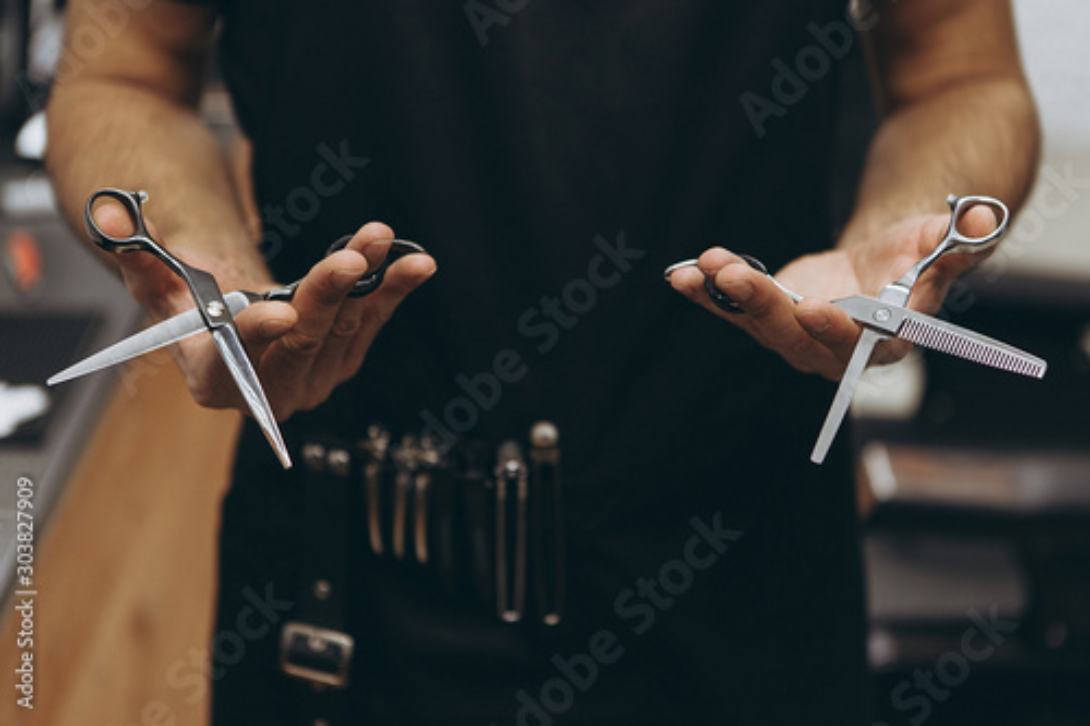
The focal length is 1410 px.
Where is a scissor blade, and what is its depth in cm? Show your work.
Location: (940, 334)
Endpoints: (833, 301), (1045, 369)
Span in pixels = √((1045 − 833)² + (369 − 301)²) = 223 px
Real span ≈ 8.5 cm
Distance = focal length × real span ÷ span in pixels = 1410 × 8.5 ÷ 223 = 53.7 cm
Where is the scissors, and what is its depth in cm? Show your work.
Location: (905, 321)
Endpoints: (665, 273), (1006, 230)
Span in pixels = √((1006 − 665)² + (273 − 230)²) = 344 px
Real span ≈ 13.1 cm
Distance = focal length × real span ÷ span in pixels = 1410 × 13.1 ÷ 344 = 53.7 cm
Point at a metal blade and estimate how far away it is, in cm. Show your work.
Location: (149, 341)
Endpoints: (46, 384), (249, 297)
Span in pixels = √((249 − 46)² + (384 − 297)²) = 221 px
Real span ≈ 8.4 cm
Distance = focal length × real span ÷ span in pixels = 1410 × 8.4 ÷ 221 = 53.6 cm
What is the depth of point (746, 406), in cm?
68.3
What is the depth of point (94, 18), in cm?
67.7
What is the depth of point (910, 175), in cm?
66.2
